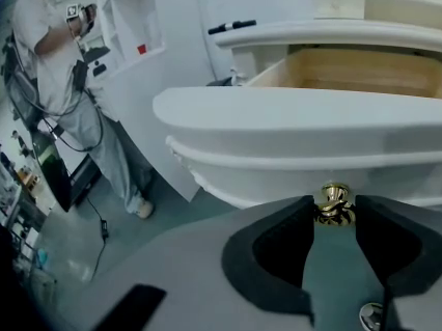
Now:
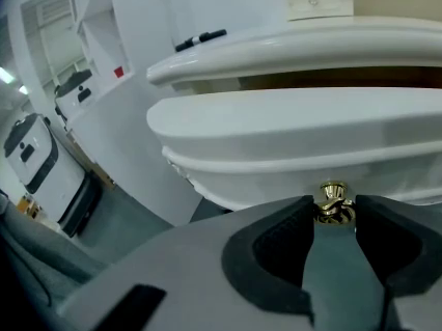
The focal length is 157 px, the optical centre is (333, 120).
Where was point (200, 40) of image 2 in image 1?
[233, 27]
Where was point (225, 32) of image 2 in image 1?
[255, 23]
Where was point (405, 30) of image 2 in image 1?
[390, 27]
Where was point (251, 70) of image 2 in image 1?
[309, 39]
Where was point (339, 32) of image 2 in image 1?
[358, 26]
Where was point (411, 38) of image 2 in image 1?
[393, 31]
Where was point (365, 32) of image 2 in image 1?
[370, 27]
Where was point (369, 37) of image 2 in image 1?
[372, 29]
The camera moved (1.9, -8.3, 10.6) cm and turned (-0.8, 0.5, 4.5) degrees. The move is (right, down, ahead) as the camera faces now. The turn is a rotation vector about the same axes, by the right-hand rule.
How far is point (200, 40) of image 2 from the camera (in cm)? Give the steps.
Match in image 1: (233, 27)
Lens distortion: too large to triangulate
Depth by eye ≈ 44.2 cm
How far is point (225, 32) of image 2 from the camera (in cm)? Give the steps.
Match in image 1: (255, 23)
Lens distortion: too large to triangulate
Depth by eye ≈ 47.1 cm
